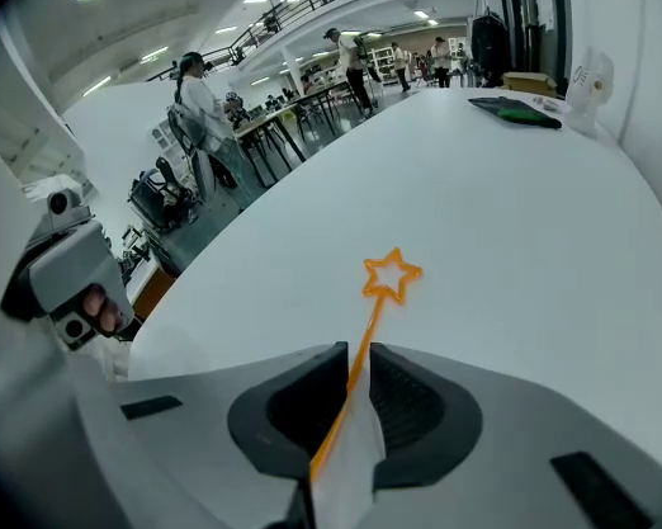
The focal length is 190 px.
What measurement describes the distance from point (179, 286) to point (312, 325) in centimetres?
23.5

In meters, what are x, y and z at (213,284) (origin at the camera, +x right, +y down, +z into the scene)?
(-0.141, 0.026, 0.216)

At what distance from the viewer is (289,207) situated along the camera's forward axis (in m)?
0.255

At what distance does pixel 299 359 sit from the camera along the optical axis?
13.1 cm

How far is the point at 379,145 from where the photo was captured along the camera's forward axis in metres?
0.287

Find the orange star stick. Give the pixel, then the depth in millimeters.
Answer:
(376, 305), 131 millimeters

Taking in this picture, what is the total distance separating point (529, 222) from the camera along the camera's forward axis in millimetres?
112

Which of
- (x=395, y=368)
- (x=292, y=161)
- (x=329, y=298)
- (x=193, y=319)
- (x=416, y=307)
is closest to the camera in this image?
(x=395, y=368)

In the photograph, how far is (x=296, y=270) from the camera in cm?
17.8

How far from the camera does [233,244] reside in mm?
253

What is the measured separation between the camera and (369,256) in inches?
6.17

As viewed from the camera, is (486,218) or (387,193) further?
(387,193)

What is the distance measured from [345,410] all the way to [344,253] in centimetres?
12.0

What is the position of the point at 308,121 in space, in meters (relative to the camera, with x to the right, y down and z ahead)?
(-0.591, -3.271, 3.732)

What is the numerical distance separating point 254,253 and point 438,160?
0.859 ft

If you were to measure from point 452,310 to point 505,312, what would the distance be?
3.6 centimetres

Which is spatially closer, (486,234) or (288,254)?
(486,234)

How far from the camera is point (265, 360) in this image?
13.6 cm
